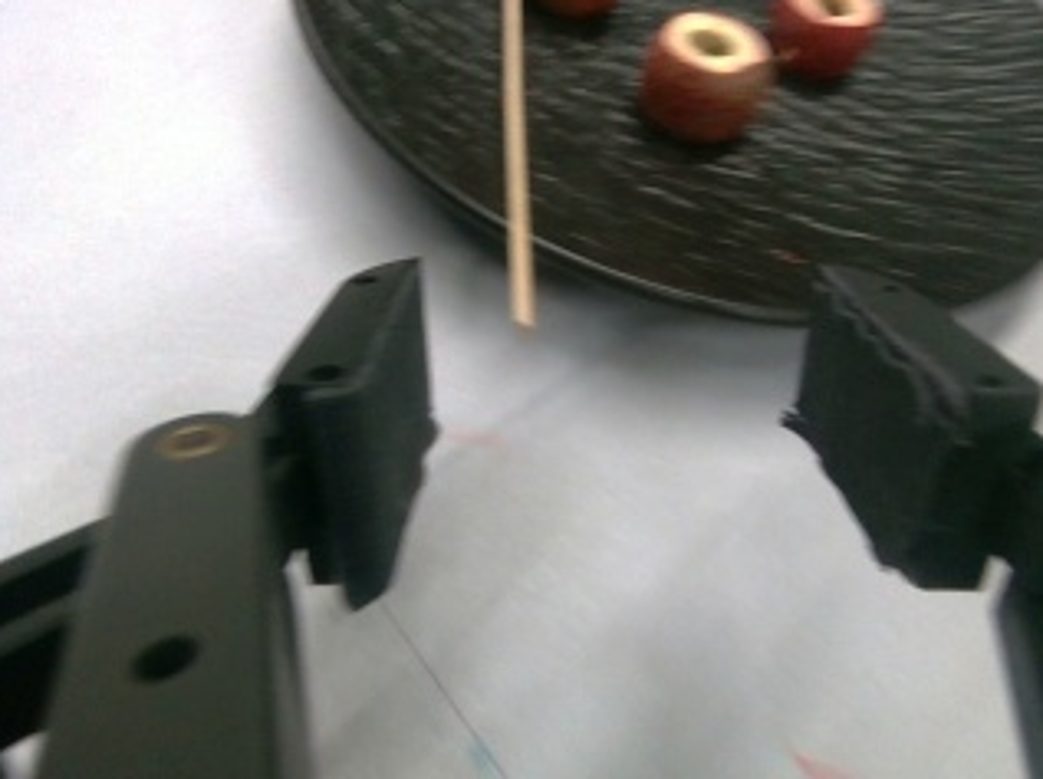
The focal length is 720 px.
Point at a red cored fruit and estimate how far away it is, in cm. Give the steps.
Position in the image: (705, 80)
Endpoints: (648, 49), (757, 104)
Span in the image = √((757 − 648)² + (104 − 49)²) = 122 px
Physical span ≈ 2.8 cm
Distance from the camera = focal length × physical span / span in the image = 720 × 2.8 / 122 = 16.5 cm
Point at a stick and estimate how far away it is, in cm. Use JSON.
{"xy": [518, 136], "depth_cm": 15.3}
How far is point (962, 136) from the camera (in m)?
0.18
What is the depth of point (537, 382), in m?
0.14
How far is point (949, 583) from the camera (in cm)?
8.4
